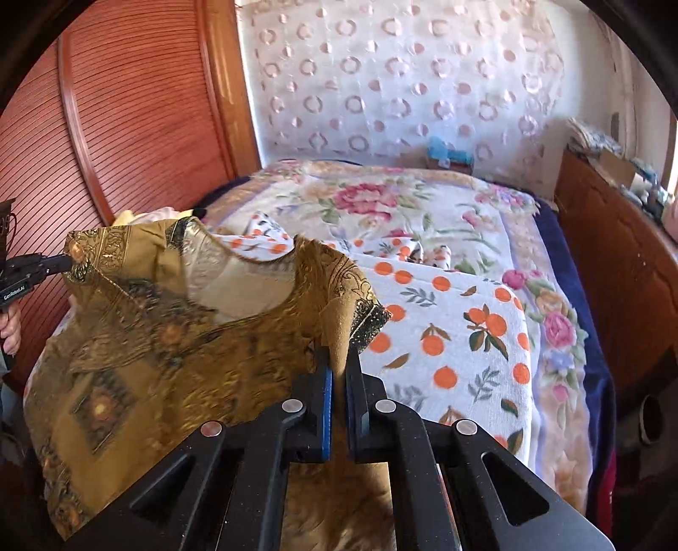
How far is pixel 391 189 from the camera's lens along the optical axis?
3.307 feet

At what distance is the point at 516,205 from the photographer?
90.7 cm

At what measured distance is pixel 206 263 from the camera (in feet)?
0.972

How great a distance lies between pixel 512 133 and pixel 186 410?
198.0 cm

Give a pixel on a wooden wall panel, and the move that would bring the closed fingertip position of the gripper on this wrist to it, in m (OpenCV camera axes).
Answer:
(140, 118), offset (-0.701, -0.648, 0.462)

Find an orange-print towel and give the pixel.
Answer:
(458, 339)

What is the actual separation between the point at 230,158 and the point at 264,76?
3.372 ft

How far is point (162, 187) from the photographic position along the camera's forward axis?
80.1cm

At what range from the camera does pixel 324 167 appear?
120.6 cm

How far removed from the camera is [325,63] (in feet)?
4.315

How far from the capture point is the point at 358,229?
0.814 meters

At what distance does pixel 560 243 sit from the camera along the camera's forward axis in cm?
71.9

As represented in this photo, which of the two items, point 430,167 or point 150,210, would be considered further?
point 430,167

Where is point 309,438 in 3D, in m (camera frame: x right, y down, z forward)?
(-0.008, 0.042, 0.067)

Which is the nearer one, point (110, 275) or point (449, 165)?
point (110, 275)

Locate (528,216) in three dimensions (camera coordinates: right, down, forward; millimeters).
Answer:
(792, -306, 850)

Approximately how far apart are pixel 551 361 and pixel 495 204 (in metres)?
0.729

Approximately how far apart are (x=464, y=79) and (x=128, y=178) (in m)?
1.866

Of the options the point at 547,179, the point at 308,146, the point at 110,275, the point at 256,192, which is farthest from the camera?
the point at 308,146
